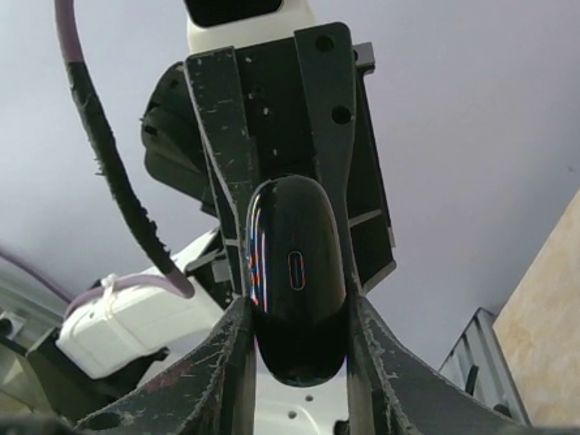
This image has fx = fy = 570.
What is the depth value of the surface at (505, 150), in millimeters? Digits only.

674

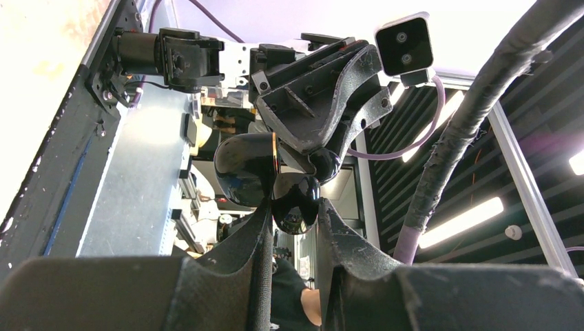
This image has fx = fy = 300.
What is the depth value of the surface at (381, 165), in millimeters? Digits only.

4354

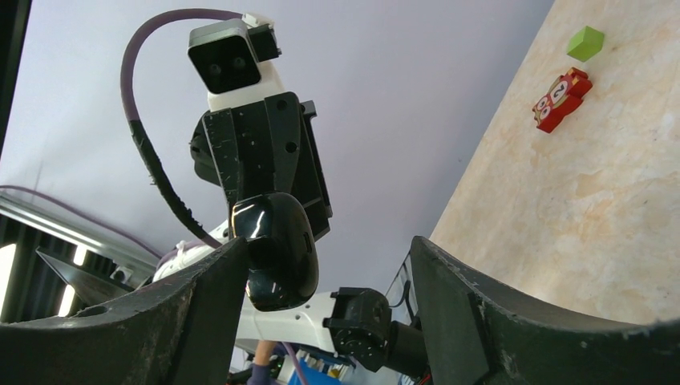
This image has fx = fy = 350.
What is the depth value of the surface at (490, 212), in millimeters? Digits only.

500

